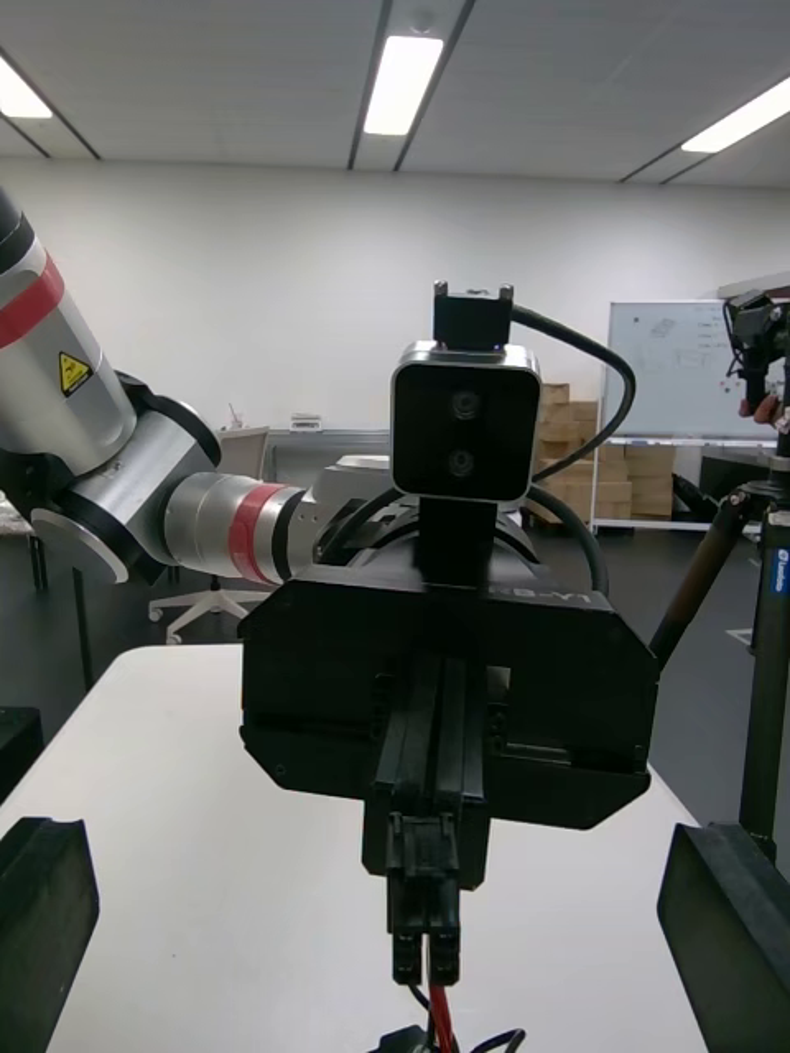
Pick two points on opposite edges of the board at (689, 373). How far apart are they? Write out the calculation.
True size ≈ 92.0 cm
Endpoints: (687, 302), (692, 437)
Size in pixels = √((692 - 687)² + (437 - 302)²) = 135 px
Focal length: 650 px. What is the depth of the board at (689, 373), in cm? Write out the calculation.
Distance = focal length × true size / size in pixels = 650 × 92.0 / 135 = 443.0 cm
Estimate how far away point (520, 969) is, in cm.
49.0
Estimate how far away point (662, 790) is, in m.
0.72
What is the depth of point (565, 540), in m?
4.79
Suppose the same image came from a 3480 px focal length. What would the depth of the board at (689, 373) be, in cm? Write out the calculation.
Distance = focal length × true size / size in pixels = 3480 × 92.0 / 135 = 2371.6 cm
